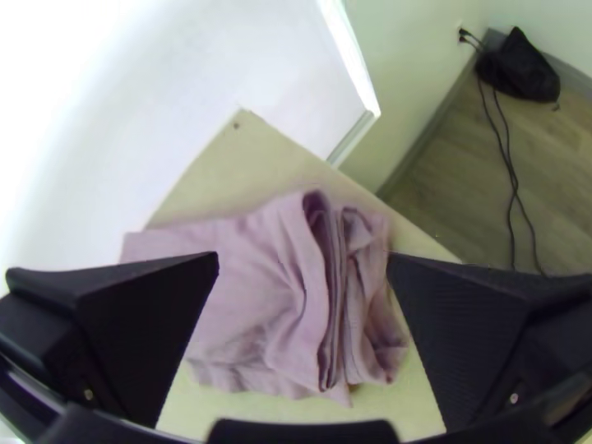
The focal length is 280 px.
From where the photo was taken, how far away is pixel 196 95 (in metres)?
0.372

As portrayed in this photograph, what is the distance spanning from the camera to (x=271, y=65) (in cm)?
42.0

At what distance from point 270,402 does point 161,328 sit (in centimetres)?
18.0

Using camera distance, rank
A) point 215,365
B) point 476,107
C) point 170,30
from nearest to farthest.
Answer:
point 215,365, point 170,30, point 476,107

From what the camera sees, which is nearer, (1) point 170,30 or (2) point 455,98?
(1) point 170,30

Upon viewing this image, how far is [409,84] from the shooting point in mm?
707

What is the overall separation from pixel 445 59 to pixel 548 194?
0.636 metres

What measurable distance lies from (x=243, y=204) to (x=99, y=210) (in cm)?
27.2

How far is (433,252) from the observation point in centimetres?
19.1

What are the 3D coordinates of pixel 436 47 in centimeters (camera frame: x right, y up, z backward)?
(44.8, 54.4, -68.9)

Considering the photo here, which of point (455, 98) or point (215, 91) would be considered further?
point (455, 98)

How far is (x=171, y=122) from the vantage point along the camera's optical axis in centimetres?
37.2

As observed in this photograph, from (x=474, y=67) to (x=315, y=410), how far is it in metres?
1.397

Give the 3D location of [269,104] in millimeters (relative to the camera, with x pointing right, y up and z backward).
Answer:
(-48, 204, -464)

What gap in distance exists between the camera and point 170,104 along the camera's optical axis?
0.351 metres

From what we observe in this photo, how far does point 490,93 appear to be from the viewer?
0.911 metres

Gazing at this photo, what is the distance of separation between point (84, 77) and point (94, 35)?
0.177ft

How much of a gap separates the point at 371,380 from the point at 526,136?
1162mm

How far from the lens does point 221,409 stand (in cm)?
21.8

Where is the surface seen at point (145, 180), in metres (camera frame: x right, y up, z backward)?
(-0.239, 0.059, -0.398)

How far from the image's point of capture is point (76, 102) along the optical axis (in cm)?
25.2

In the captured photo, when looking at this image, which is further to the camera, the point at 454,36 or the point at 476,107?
the point at 476,107

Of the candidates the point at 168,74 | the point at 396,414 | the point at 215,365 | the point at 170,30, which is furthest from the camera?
the point at 168,74
